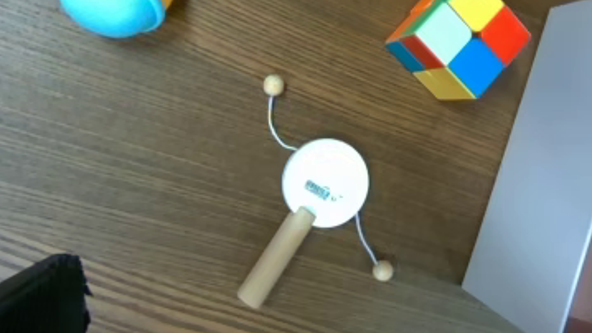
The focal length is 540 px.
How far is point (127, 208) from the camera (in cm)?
28.5
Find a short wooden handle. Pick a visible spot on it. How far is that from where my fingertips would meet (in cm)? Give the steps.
Where the fingertips would meet: at (338, 280), depth ≈ 9.5 cm
Short wooden handle: at (286, 241), depth ≈ 29.2 cm
Forward = object depth - fingertip depth = 29.2 - 9.5 = 19.7 cm
Right of the fingertips ≈ -3.0 cm
Down from the fingertips ≈ 4.8 cm
Total distance = √(forward² + right² + down²) = √(19.7² + (-3.0)² + 4.8²) = 20.5 cm
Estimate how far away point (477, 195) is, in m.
0.338
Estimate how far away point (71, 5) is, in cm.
24.4
